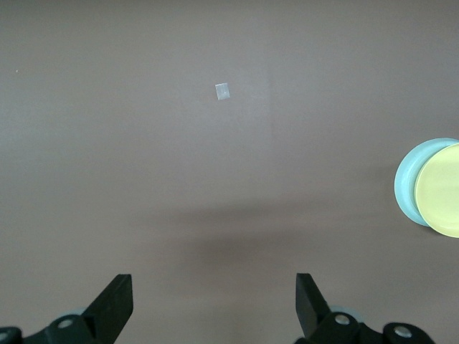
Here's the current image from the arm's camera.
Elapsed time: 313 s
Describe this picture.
Two black gripper fingers reach over a plain grey-brown surface with a small pale square on it and overlapping yellow and light blue round items at the right edge.

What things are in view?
Gripper fingers, a small pale square, a yellow round item, a light blue round item

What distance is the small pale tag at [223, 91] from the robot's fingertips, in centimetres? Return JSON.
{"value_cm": 44.6}

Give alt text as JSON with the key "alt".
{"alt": "Black gripper fingers above a plain surface with a small pale square and yellow and blue round items at the right"}

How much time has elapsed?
The elapsed time is 313 s.

